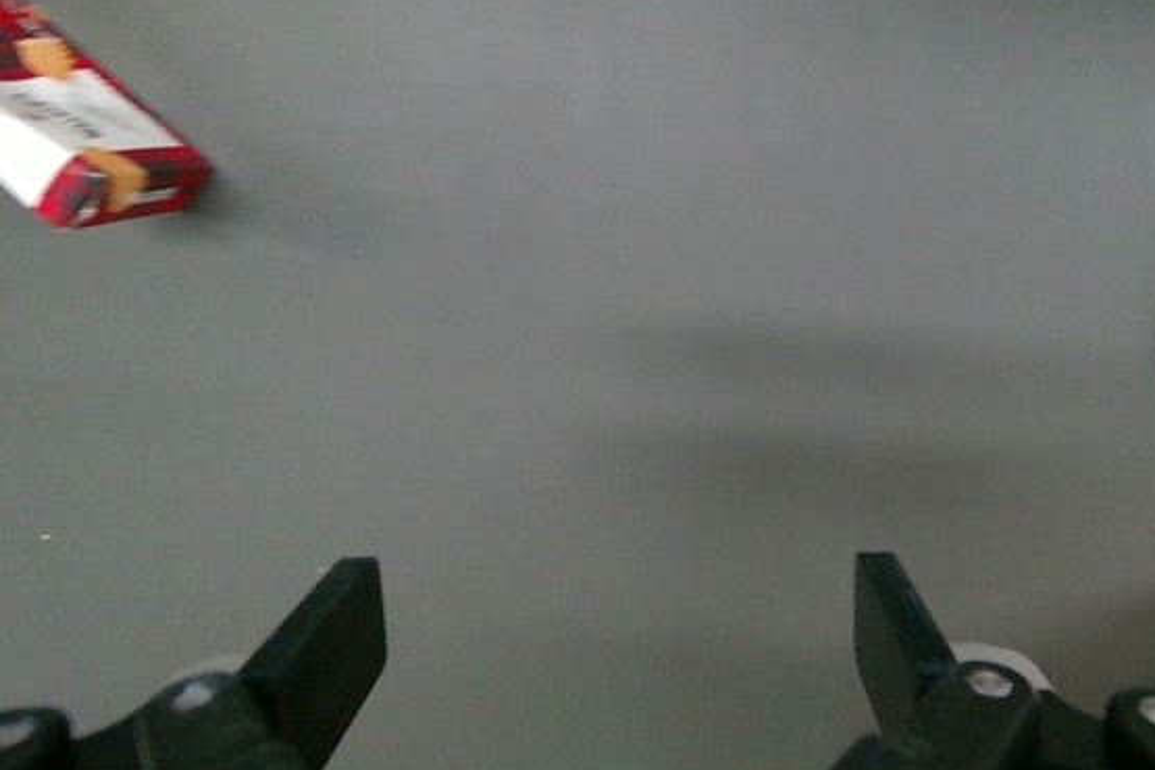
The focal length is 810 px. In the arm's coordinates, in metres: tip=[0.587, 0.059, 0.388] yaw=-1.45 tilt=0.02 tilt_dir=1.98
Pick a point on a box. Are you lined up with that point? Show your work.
Box: at (88, 152)
Going straight down, the gripper lands at: (660, 284)
Offset right in the image ≈ -0.315 m
Offset up in the image ≈ 0.090 m
Image right, in the arm's axes = (cos(yaw), sin(yaw)) = (cos(-1.45), sin(-1.45)) = (0.121, -0.993)
Image up, in the arm's axes = (-sin(yaw), cos(yaw)) = (0.993, 0.121)
Move = offset right · image right + offset up · image up = -0.315 · (0.121, -0.993) + 0.090 · (0.993, 0.121) = (0.051, 0.324) m
New position = tip + move = (0.587, 0.059) + (0.051, 0.324) = (0.638, 0.383) m
Length of the move = √(0.051² + 0.324²) = 0.328 m
Lined up (within 0.02 m)? 0.328 ≥ 0.02, so no
